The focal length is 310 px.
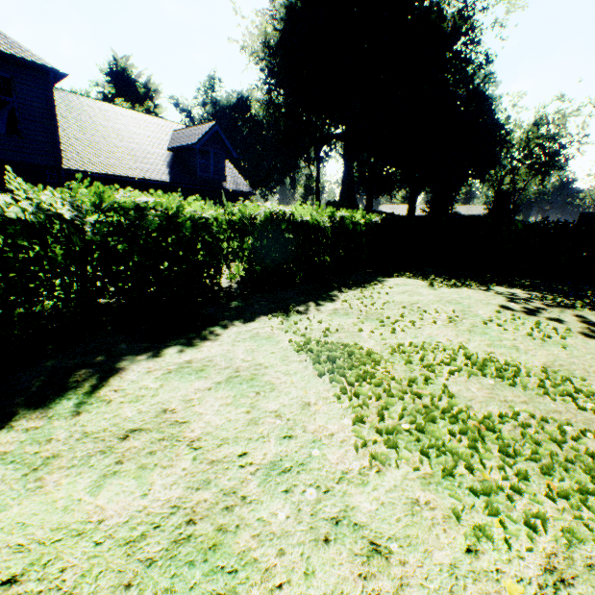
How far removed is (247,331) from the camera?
18.1 ft

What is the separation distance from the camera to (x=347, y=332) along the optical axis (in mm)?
6271

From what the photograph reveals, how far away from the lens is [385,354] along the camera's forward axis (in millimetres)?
5346

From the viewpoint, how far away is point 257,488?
8.17 feet

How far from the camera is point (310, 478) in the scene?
256cm

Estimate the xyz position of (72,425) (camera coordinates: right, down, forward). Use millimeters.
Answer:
(-2350, 1335, 3199)

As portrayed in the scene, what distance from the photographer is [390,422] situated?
3207 mm

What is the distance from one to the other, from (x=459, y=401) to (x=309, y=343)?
2.30 metres

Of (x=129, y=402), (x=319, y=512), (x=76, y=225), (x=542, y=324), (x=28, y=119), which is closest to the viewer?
(x=319, y=512)

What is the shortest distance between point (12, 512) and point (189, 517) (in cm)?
138

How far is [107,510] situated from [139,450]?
57 cm

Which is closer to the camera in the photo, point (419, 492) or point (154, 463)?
point (419, 492)

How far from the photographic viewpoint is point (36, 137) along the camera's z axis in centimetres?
1157

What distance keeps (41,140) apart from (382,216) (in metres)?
14.1

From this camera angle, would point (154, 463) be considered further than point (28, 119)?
No

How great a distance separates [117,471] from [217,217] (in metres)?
5.82

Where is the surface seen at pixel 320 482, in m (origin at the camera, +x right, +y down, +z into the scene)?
(0.19, 1.51, 2.53)

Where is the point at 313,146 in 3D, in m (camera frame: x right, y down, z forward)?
(2.38, -21.96, 44.70)

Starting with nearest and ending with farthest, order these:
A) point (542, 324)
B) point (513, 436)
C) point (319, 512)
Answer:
point (319, 512), point (513, 436), point (542, 324)

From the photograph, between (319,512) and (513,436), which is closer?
(319,512)

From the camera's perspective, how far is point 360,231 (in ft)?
40.9

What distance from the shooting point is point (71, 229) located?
465 centimetres

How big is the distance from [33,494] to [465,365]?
530 centimetres
